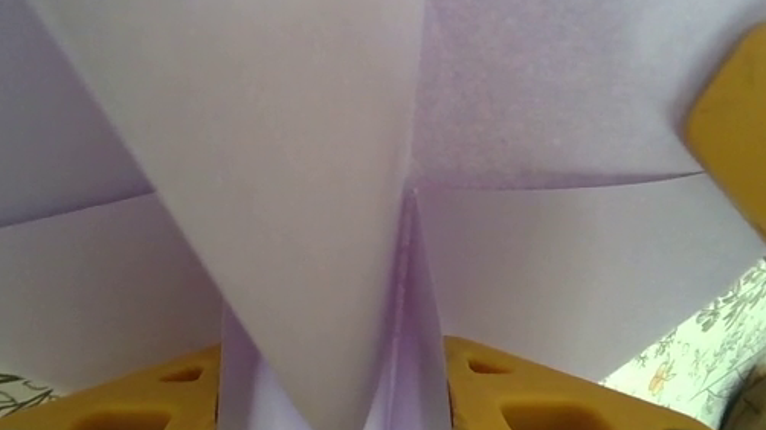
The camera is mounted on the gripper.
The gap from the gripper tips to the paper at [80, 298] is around 4.0 centimeters.
